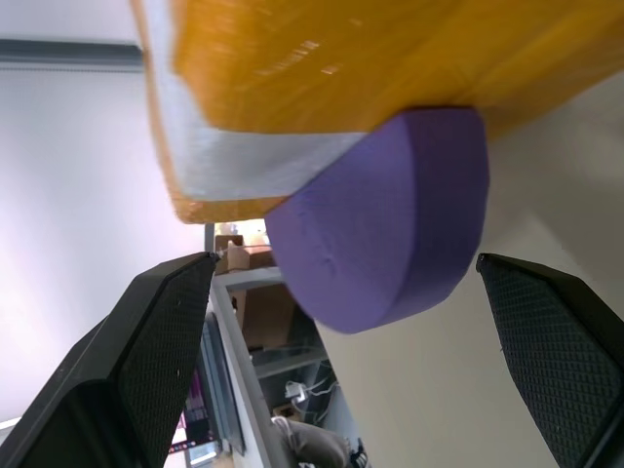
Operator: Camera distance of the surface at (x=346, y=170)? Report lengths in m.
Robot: 0.097 m
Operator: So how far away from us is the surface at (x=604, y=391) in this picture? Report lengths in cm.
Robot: 6.0 cm
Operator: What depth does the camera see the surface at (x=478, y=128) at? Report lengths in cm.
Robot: 8.6 cm
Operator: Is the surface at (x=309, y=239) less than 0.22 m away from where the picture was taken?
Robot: yes
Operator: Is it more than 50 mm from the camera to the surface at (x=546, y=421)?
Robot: yes
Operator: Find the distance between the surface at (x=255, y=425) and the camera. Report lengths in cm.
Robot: 81.9 cm
